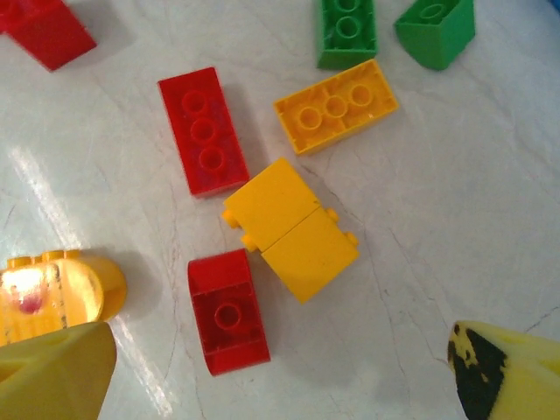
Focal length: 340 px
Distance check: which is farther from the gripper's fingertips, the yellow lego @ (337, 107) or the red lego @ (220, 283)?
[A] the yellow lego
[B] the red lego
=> A
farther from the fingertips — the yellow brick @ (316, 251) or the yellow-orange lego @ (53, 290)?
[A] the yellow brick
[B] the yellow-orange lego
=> B
